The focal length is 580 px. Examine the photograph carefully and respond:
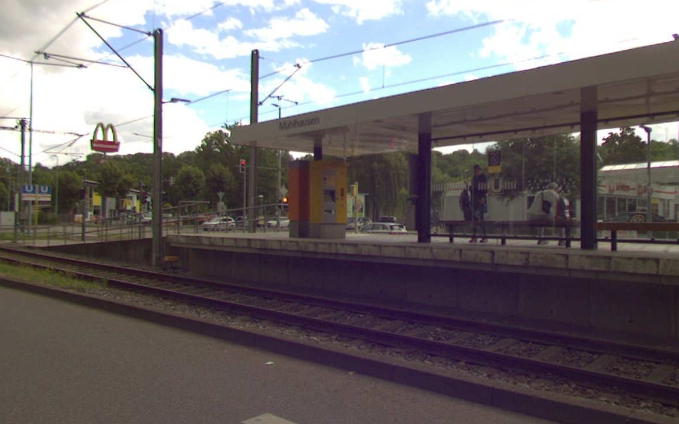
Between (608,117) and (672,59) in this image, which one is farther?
(608,117)

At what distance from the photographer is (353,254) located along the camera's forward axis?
35.7 ft

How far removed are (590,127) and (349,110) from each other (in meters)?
4.58

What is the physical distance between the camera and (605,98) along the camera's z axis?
8777 millimetres

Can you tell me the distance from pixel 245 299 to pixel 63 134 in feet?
119

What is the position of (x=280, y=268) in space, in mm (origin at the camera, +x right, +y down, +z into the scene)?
(-1364, 1289, 13783)

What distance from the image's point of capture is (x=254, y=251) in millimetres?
13406

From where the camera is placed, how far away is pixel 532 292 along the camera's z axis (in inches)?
347

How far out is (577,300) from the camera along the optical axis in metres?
8.27

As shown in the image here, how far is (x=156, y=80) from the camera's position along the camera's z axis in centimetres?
1891

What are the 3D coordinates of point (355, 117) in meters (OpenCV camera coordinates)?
(0.34, -1.82, 11.45)

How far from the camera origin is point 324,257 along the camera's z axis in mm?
11620

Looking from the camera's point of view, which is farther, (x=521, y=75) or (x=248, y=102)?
(x=248, y=102)

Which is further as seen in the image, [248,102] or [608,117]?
[248,102]

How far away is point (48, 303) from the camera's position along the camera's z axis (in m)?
10.2

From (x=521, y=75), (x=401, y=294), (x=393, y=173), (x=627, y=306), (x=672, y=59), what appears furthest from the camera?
(x=393, y=173)

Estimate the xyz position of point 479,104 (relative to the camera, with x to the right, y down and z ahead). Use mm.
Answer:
(2331, -1723, 9415)

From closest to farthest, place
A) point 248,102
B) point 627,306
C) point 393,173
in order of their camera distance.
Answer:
1. point 627,306
2. point 248,102
3. point 393,173

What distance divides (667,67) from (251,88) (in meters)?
15.8

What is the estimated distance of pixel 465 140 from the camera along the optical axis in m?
13.7

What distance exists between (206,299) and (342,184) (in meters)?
4.89

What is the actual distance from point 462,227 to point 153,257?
10.6 metres

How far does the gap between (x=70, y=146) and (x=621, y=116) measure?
4478cm
